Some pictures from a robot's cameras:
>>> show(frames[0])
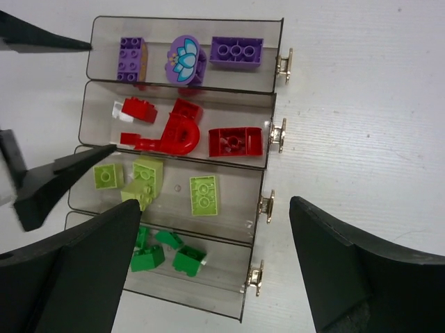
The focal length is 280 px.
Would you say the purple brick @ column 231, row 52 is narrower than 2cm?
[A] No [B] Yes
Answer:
[A] No
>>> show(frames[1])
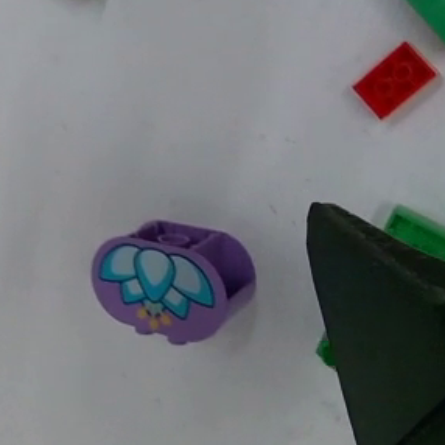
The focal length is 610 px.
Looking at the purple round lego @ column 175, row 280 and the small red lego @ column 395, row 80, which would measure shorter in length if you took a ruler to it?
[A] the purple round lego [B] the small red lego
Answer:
[B] the small red lego
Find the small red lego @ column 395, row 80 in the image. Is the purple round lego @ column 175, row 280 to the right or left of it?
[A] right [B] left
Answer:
[B] left
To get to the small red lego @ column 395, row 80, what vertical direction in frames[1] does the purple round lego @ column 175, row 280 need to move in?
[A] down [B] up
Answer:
[B] up
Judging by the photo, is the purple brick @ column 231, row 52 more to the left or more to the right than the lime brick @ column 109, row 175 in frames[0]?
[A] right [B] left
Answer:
[A] right
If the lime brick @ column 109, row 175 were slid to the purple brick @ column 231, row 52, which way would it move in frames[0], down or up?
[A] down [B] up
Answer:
[B] up
